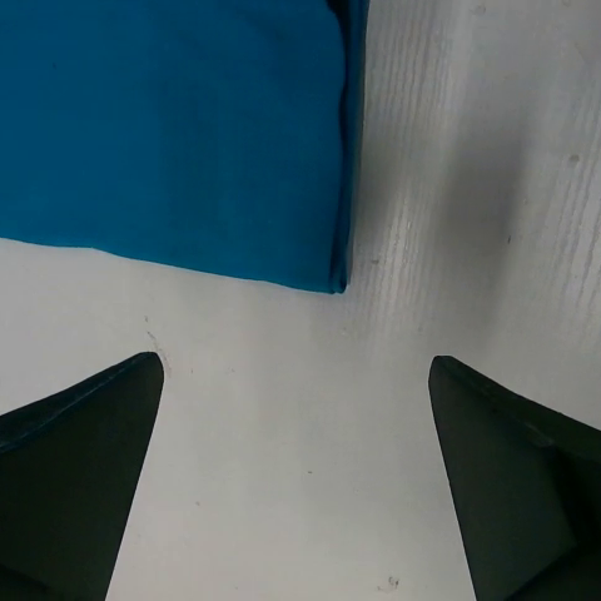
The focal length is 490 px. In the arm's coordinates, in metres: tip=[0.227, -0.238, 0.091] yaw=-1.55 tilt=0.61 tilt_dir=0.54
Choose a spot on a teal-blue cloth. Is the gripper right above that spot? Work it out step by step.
Teal-blue cloth: at (174, 132)
Going straight down, the gripper lands at: (359, 288)
Error right in the picture ≈ -0.084 m
Error up in the picture ≈ 0.066 m
Picture right, in the arm's axes = (cos(yaw), sin(yaw)) = (cos(-1.55), sin(-1.55)) = (0.021, -1.000)
Picture up, in the arm's axes = (-sin(yaw), cos(yaw)) = (1.000, 0.021)
Move = error right · picture right + error up · picture up = -0.084 · (0.021, -1.000) + 0.066 · (1.000, 0.021) = (0.064, 0.085) m
Target = tip + move = (0.227, -0.238) + (0.064, 0.085) = (0.291, -0.153) m
Length of the move = √(0.064² + 0.085²) = 0.106 m
Lined up (within 0.02 m)? 0.106 ≥ 0.02, so no
